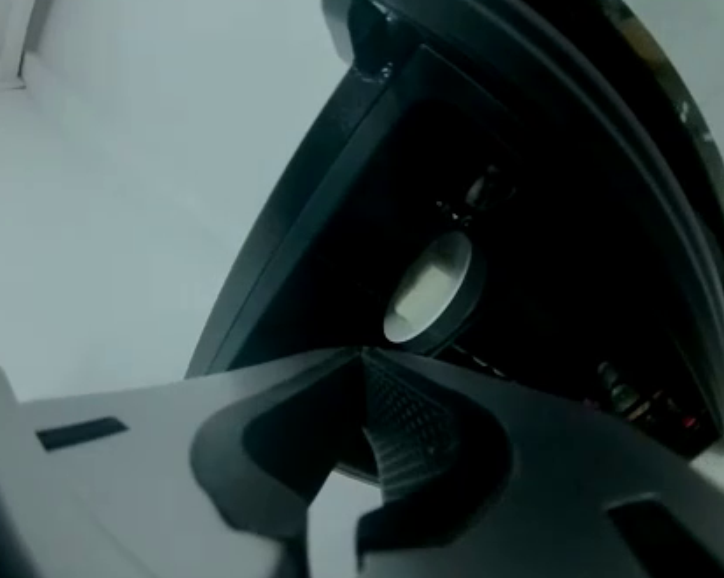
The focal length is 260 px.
* **deeper object, the spot at (363, 21) vs the spot at (347, 116):** The spot at (347, 116)
* **the spot at (165, 366) camera depth:** 54.8 cm
* **the spot at (432, 86) → the spot at (228, 330) length:** 20.2 cm
* **foreground pick, the spot at (228, 330) vs the spot at (397, 62):** The spot at (397, 62)
* **camera-to-spot at (432, 86) distance:** 9.0 cm
* **sensor-to-spot at (326, 176) distance:** 12.0 cm
* **3D dist the spot at (397, 62) to the spot at (165, 366):** 71.8 cm
* **the spot at (347, 116) / the spot at (326, 176) distance:** 3.1 cm
